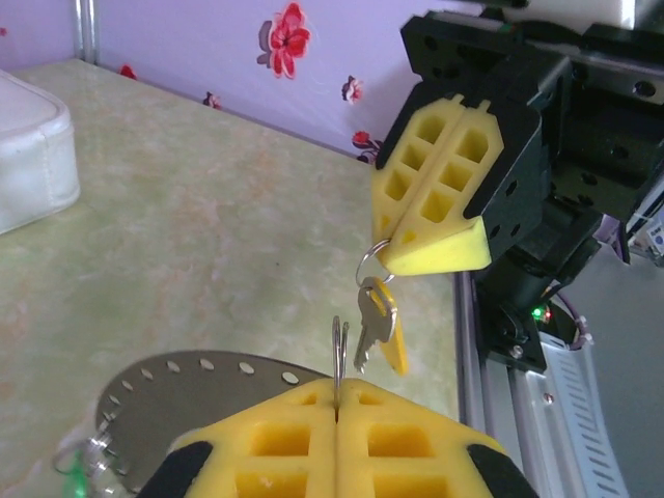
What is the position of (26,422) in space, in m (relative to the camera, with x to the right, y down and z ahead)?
(-0.186, 0.106, 0.246)

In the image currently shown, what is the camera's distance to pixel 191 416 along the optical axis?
0.905ft

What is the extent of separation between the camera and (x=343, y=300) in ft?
1.354

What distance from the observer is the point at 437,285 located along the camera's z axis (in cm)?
47.7

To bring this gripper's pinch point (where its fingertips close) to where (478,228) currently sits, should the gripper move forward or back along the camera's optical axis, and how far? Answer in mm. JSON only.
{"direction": "forward", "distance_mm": 39}

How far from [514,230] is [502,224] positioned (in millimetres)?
16

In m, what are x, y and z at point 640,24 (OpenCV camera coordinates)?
(0.106, -0.077, 0.139)

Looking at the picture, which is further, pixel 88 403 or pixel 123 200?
pixel 123 200

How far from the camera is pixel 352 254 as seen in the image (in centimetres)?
48.0

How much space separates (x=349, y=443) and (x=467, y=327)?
399 mm

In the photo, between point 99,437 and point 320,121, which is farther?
point 320,121

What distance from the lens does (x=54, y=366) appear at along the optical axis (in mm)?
277

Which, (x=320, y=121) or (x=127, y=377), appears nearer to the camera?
(x=127, y=377)

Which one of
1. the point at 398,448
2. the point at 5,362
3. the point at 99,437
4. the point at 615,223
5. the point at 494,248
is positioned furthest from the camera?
the point at 615,223

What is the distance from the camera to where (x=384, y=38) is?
651 millimetres

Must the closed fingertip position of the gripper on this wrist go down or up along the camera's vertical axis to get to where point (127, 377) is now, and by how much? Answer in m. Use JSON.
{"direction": "down", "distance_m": 0.061}

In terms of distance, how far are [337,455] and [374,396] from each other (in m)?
0.020

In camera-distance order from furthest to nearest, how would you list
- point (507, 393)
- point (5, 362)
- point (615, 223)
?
point (615, 223)
point (507, 393)
point (5, 362)

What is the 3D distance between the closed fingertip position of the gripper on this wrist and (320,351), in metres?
0.265

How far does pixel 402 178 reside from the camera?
0.506 feet

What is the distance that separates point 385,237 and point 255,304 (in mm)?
247

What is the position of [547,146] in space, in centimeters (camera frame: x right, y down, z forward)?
(8.1, -3.8, 15.3)

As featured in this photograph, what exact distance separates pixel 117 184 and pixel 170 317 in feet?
0.696

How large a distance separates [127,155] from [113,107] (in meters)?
0.152

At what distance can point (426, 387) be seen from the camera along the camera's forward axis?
35.4 centimetres

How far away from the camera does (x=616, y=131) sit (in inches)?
5.36

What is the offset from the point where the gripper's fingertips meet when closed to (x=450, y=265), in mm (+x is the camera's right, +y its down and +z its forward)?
(43, -24, 57)
